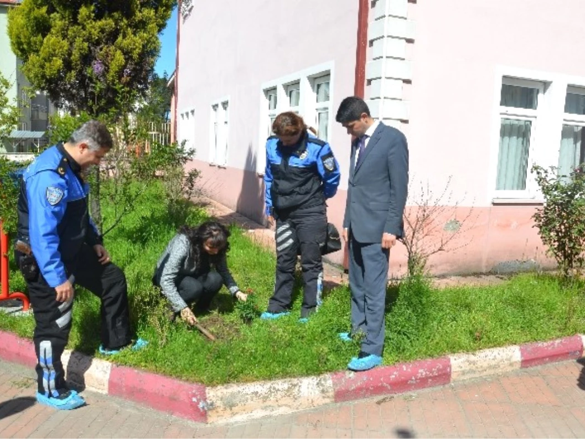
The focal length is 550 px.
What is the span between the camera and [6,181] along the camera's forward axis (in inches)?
205

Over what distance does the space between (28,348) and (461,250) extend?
510 centimetres

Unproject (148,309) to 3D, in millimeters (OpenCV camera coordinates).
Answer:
(-1163, 725, 4494)

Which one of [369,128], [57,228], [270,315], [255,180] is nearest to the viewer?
[57,228]

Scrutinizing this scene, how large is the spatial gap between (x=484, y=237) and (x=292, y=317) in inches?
138

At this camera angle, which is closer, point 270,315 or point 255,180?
point 270,315

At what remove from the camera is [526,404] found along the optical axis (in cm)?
395

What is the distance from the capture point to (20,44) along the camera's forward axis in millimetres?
11133

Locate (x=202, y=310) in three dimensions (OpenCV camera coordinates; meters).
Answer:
(-0.82, 0.82, 5.02)

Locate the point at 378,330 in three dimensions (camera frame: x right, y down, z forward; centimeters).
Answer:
(64, 83, 413)

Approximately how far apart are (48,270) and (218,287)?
1.71 metres

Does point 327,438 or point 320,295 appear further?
point 320,295

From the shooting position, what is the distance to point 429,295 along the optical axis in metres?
5.10

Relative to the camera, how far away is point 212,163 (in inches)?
577

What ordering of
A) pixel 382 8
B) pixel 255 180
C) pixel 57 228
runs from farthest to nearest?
pixel 255 180 → pixel 382 8 → pixel 57 228

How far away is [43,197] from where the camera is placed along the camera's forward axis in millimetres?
3293

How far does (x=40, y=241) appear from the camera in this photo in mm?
3310

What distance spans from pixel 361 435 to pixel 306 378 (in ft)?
1.89

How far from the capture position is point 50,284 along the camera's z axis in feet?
11.2

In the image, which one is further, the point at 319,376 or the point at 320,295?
the point at 320,295

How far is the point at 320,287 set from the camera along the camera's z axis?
500cm

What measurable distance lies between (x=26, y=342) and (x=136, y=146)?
3536 millimetres

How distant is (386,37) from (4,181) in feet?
14.0
